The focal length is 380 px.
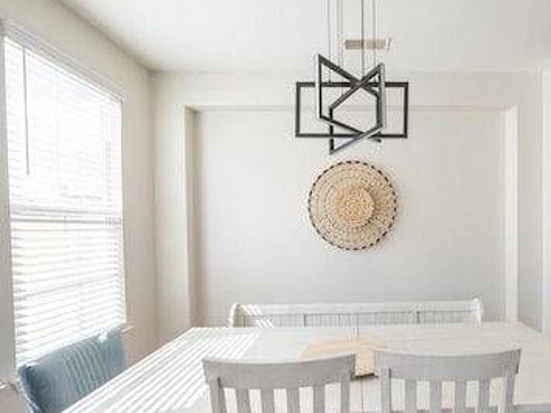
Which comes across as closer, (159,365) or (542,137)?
(159,365)

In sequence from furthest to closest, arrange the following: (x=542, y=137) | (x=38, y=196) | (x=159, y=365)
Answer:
(x=542, y=137)
(x=38, y=196)
(x=159, y=365)

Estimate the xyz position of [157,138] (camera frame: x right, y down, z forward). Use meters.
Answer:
(-0.89, -0.53, 3.42)

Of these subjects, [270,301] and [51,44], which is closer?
[51,44]

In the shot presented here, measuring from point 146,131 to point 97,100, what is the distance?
1.73ft

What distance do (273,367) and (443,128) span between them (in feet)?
8.97

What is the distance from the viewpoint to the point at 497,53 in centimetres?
259

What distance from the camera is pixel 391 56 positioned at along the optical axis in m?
2.77

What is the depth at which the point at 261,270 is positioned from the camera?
11.0ft

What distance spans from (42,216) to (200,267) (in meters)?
1.34

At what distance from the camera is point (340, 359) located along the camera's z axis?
3.57 ft

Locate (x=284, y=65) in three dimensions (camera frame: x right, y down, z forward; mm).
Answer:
(119, -1088, 3107)

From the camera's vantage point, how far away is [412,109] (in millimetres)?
3088

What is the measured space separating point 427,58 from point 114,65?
7.34 feet

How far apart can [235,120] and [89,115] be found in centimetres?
107

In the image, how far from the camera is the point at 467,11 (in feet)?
6.97

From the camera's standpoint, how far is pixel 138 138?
3259 millimetres

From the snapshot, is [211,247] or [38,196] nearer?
[38,196]

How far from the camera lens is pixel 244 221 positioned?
3.39 metres

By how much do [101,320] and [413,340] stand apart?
205 centimetres

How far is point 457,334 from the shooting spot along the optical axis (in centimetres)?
190

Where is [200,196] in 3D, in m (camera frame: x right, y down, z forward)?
(-0.58, -0.07, 3.48)

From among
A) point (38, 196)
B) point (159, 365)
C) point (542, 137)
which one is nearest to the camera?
point (159, 365)
